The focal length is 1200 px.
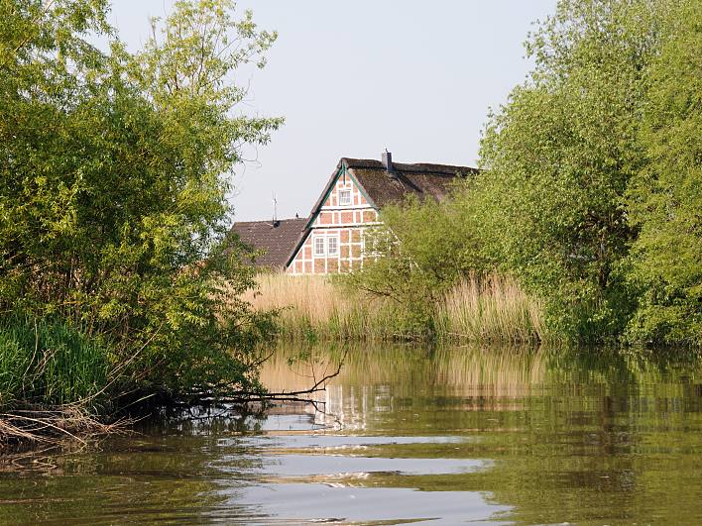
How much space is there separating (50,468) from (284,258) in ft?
196

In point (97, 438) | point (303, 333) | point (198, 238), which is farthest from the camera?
point (303, 333)

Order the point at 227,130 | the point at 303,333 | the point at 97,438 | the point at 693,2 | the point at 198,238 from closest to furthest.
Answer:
the point at 97,438 → the point at 198,238 → the point at 227,130 → the point at 693,2 → the point at 303,333

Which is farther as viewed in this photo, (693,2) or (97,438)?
(693,2)

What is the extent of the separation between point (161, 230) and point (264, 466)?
4722mm

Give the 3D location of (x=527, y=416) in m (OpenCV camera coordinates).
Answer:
(2.45, 2.13, 16.61)

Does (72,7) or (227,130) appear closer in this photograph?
(72,7)

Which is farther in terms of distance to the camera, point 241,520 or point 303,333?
point 303,333

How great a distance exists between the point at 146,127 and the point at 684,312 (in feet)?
60.3

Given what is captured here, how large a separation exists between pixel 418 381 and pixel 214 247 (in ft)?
21.8

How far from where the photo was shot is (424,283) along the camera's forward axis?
39.4 m

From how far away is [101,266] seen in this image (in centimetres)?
1605

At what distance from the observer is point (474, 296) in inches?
1459

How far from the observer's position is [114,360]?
51.1ft

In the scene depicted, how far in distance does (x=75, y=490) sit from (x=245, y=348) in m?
7.58

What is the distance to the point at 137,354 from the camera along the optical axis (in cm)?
1575

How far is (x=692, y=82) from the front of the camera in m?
28.9

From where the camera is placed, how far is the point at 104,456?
12.9m

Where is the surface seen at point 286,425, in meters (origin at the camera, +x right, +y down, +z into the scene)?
(-0.87, 2.18, 16.05)

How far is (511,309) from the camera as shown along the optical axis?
36.1 meters

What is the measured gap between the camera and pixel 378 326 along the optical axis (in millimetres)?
40173

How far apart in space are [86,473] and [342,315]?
28770 mm

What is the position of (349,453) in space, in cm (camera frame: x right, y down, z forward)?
(-2, 207, 1304)
